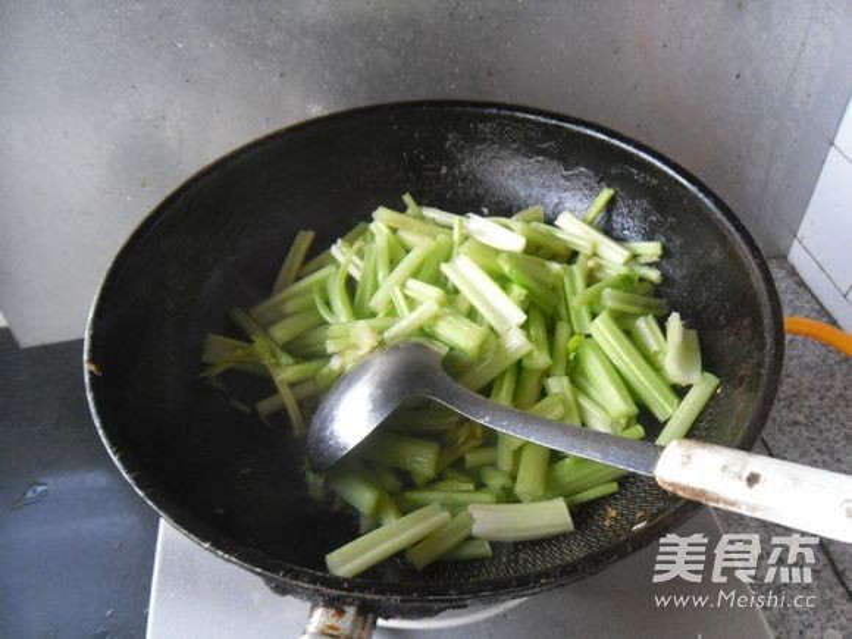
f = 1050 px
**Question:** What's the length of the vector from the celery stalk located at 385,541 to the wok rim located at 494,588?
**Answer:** That's roughly 79 millimetres.

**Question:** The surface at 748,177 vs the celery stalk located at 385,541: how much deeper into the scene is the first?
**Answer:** Around 200 millimetres deeper.

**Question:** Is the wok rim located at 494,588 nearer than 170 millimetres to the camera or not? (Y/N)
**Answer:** N

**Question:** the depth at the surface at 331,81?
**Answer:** Its depth is about 584 millimetres.

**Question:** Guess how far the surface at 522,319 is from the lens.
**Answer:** About 511 millimetres from the camera.

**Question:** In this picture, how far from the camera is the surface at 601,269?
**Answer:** The camera is 544 millimetres from the surface at 601,269.

